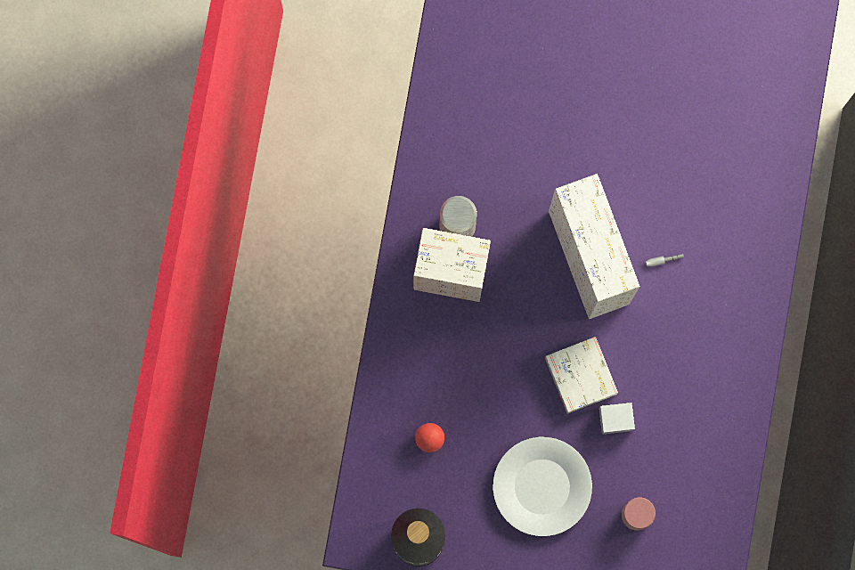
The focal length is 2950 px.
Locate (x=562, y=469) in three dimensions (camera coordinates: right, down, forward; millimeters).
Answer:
(197, 270, 4313)

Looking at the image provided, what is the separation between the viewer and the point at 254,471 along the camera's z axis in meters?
5.216

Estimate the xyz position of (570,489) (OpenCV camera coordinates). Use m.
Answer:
(0.209, 0.299, 4.309)

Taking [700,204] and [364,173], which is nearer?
[700,204]

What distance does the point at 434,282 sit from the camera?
422.0 cm

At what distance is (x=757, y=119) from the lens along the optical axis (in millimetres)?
4381

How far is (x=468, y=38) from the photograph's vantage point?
14.421 feet

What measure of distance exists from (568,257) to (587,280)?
159 millimetres

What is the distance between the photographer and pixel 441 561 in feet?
14.110

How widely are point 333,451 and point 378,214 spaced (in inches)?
17.03

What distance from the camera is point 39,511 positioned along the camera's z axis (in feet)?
17.082

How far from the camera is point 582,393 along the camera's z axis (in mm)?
4303

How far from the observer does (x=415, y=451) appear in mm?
4320

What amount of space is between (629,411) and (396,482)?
35.5 cm

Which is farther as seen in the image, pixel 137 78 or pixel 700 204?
pixel 137 78

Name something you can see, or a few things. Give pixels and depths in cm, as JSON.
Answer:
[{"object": "bottle", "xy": [418, 537], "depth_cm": 400.5}]

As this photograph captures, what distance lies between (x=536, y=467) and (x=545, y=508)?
61 millimetres

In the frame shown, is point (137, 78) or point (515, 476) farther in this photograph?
point (137, 78)
